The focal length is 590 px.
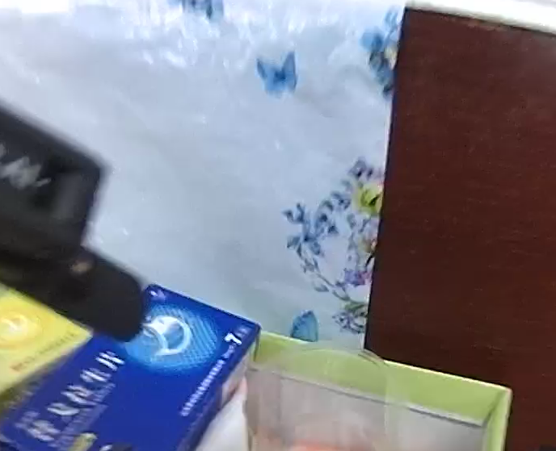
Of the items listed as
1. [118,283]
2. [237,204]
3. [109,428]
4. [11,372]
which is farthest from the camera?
[237,204]

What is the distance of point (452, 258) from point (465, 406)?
0.208 ft

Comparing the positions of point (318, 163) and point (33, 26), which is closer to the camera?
point (318, 163)

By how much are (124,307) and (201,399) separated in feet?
0.25

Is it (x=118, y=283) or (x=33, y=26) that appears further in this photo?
(x=33, y=26)

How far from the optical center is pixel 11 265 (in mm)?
108

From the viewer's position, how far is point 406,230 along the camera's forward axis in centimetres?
25.2

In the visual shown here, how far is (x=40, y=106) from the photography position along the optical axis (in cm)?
30.2

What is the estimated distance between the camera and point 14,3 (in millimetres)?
298

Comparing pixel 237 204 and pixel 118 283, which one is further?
pixel 237 204

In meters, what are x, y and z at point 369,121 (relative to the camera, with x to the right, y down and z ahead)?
(0.037, -0.044, 0.247)

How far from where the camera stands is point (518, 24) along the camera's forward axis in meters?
0.22

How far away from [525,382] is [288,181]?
13.9cm

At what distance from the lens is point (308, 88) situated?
0.25 m

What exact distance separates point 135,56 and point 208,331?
13.6 centimetres

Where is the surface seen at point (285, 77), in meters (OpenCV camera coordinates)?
(0.003, -0.064, 0.255)

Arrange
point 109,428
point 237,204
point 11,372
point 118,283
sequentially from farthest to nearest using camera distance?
point 237,204 → point 11,372 → point 109,428 → point 118,283

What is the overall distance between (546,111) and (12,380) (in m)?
0.25

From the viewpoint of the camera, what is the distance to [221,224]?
11.02 inches

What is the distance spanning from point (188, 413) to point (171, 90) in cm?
14.9

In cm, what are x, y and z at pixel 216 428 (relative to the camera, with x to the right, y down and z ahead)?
(-2.2, 7.1, 20.4)

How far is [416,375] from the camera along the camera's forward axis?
24.4 cm

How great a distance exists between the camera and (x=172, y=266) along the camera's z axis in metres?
0.29
